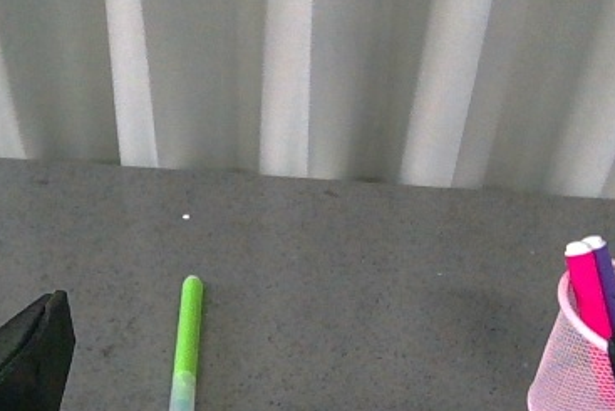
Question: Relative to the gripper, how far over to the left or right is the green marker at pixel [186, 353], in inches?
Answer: left 2.7

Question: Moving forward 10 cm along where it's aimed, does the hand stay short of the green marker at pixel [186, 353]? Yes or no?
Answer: Yes.

